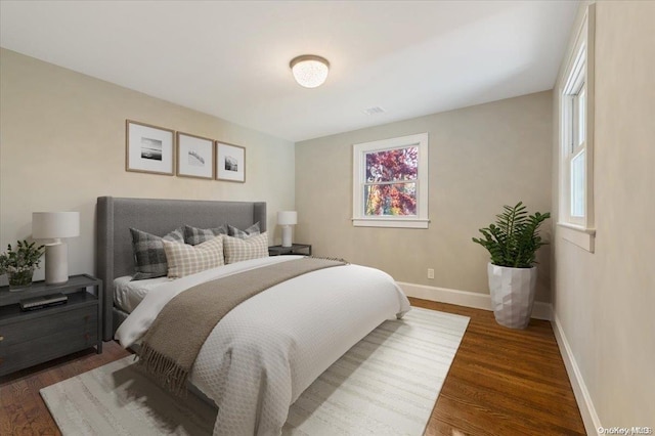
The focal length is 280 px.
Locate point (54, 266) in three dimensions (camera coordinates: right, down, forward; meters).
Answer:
(-2.16, 0.38, 2.19)

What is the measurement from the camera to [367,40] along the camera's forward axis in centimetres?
208

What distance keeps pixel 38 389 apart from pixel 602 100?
373 centimetres

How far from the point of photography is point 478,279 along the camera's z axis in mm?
3340

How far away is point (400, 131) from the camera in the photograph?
389 cm

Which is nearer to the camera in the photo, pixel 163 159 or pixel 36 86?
pixel 36 86

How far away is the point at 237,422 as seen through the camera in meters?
1.24

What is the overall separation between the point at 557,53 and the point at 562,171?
96 centimetres

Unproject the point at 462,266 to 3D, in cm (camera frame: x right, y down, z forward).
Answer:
(167, 60, 344)

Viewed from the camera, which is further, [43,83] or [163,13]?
[43,83]

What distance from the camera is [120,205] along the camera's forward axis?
2.72 m

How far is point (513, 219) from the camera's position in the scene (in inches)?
114

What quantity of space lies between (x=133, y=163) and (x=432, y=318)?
360 cm

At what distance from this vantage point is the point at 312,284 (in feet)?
6.88

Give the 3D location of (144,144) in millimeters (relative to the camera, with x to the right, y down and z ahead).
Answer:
(-1981, -793, 3008)

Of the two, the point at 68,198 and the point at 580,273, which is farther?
the point at 68,198

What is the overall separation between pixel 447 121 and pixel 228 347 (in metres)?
3.49

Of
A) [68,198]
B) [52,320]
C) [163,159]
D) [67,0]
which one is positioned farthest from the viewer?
[163,159]

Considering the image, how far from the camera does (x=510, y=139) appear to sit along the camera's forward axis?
10.3ft

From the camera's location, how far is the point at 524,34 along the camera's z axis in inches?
79.7

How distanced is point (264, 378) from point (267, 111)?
10.1ft

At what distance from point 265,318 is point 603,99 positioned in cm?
205

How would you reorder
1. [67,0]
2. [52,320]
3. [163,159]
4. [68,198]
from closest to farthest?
[67,0]
[52,320]
[68,198]
[163,159]
